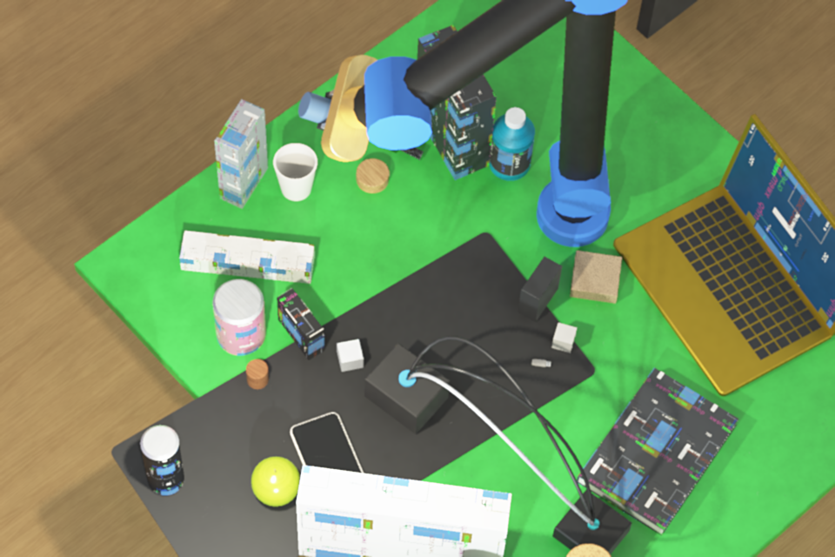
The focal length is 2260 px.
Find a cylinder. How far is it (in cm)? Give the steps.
Location: (372, 176)
Edges: (372, 158), (372, 192)
Span in pixels = 192 - 158 = 34 px
Real span ≈ 5.5 cm
Distance from the camera = focal length × real span / span in pixels = 2260 × 5.5 / 34 = 365.6 cm
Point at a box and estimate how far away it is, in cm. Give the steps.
Location: (596, 277)
Edges: (592, 300), (599, 254)
Span in pixels = √((599 - 592)² + (300 - 254)²) = 47 px
Real span ≈ 7.3 cm
Distance from the camera = focal length × real span / span in pixels = 2260 × 7.3 / 47 = 351.0 cm
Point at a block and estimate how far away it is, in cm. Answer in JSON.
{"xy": [350, 355], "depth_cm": 333.2}
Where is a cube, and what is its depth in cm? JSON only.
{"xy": [564, 338], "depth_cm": 336.0}
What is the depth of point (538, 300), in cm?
334.1
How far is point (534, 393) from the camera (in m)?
3.347
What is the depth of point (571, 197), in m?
3.349
